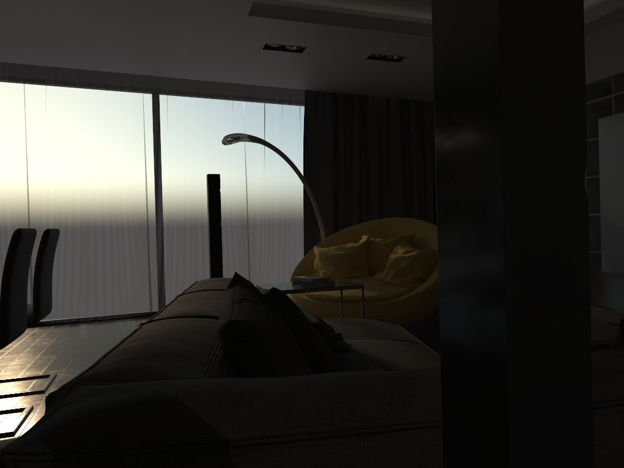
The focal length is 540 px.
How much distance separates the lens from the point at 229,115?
6419mm

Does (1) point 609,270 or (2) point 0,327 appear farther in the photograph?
(1) point 609,270

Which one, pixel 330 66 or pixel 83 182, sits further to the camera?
pixel 83 182

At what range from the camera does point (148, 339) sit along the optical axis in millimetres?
1337

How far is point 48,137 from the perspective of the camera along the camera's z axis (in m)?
5.71

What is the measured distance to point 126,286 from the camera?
605 centimetres

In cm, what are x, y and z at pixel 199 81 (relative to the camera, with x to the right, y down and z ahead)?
(-127, -174, 628)

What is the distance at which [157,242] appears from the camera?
20.2 ft

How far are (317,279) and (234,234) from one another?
124 inches

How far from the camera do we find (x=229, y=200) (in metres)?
6.36

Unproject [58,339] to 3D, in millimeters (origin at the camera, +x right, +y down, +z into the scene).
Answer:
(-2215, 925, 5017)

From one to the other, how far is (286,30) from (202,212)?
8.70 ft

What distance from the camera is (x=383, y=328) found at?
2.67 meters

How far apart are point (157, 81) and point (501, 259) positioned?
6.29 metres

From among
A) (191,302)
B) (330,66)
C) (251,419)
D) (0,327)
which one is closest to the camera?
(251,419)

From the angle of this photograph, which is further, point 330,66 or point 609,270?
point 330,66

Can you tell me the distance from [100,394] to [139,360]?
0.29m

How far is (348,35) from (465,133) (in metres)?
4.32

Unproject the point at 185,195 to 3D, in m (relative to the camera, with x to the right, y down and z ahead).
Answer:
(-1.40, -0.43, 6.19)

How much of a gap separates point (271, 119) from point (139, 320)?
2.74 m

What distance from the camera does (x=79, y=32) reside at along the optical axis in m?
4.43

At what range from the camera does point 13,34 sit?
449 centimetres

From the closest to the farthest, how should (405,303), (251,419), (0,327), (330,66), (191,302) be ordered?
(251,419) → (191,302) → (0,327) → (405,303) → (330,66)
